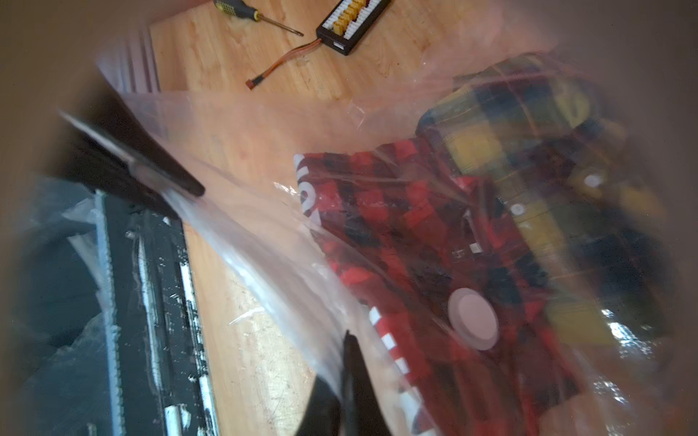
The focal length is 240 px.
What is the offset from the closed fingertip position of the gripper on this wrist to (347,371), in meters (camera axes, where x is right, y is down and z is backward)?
(0.001, -0.005, 0.019)

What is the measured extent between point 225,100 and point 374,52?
273 mm

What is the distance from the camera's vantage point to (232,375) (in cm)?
31.5

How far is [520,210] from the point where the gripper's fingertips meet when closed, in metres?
0.271

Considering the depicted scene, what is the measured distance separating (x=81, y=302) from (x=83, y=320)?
0.97 inches

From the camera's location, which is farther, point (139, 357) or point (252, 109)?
point (252, 109)

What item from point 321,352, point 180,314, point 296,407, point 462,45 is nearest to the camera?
point 321,352

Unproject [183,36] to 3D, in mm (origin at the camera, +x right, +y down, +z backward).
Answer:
(-316, -331, -488)

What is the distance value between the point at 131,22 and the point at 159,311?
542 mm

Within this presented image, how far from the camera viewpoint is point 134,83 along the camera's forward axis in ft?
1.533

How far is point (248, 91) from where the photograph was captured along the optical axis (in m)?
0.433

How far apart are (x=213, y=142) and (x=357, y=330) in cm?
38.1

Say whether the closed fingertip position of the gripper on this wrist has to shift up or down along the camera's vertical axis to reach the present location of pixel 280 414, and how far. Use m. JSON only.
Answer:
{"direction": "down", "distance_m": 0.178}

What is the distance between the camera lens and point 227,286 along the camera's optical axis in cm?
34.6

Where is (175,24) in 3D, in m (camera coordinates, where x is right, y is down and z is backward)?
(-0.342, -0.360, -0.499)

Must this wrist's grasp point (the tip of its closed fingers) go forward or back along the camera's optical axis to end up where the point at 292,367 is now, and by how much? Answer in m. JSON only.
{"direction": "forward", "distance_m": 0.215}

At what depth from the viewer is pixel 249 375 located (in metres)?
0.313

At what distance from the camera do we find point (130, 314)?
349 millimetres

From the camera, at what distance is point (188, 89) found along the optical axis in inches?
17.69

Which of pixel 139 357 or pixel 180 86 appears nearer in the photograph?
pixel 139 357

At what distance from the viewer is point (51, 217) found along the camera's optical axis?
0.404 metres

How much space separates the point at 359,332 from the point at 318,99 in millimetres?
360

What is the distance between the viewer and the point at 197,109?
433 millimetres

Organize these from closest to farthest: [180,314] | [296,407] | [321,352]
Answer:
[321,352] < [296,407] < [180,314]

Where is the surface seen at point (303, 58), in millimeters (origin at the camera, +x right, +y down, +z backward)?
(-71, -262, -442)

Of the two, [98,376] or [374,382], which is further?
[98,376]

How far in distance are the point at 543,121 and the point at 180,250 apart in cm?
51.1
